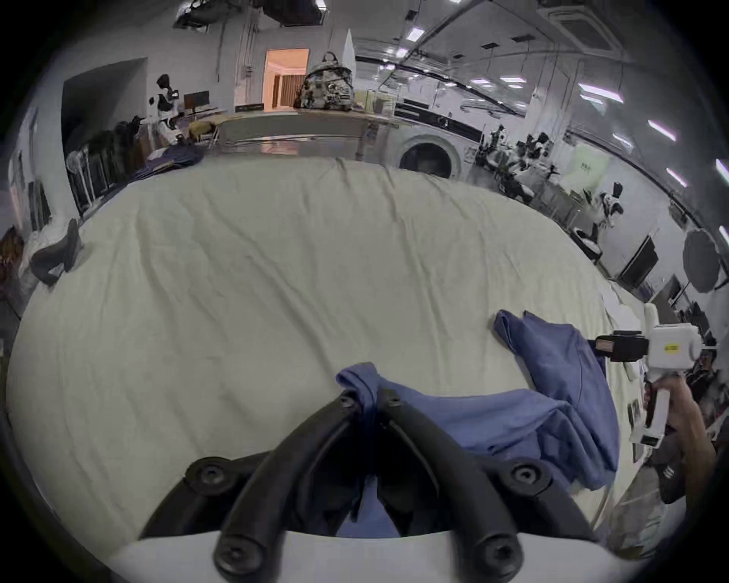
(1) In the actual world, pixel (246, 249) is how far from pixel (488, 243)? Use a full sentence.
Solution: The direct distance between pixel (246, 249) and pixel (488, 243) works out to 47.7 cm.
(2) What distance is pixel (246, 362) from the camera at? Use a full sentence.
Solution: In camera coordinates, pixel (246, 362) has a depth of 18.2 cm.
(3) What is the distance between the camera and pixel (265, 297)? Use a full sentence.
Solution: Measured from the camera, pixel (265, 297) is 23.5 cm away.
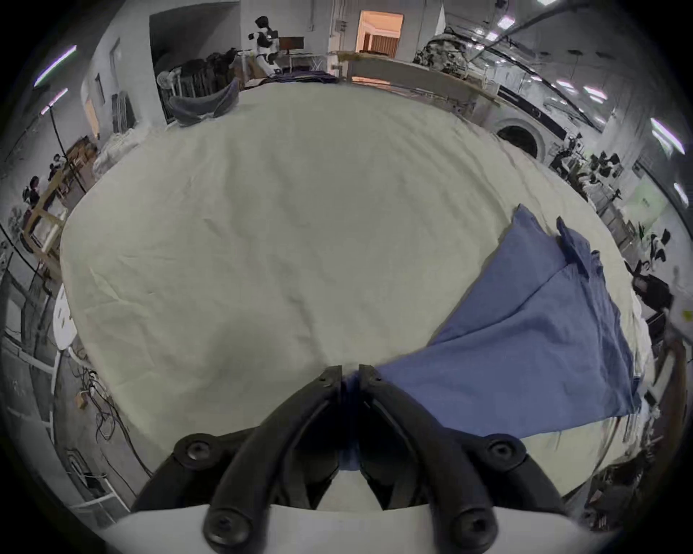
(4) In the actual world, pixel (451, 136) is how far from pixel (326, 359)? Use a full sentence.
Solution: The direct distance between pixel (451, 136) and pixel (326, 359) works out to 53.2 cm.
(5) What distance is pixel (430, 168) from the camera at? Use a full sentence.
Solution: In camera coordinates, pixel (430, 168) has a depth of 25.9 cm.
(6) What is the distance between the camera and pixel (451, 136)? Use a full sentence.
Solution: Measured from the camera, pixel (451, 136) is 37.4 cm away.
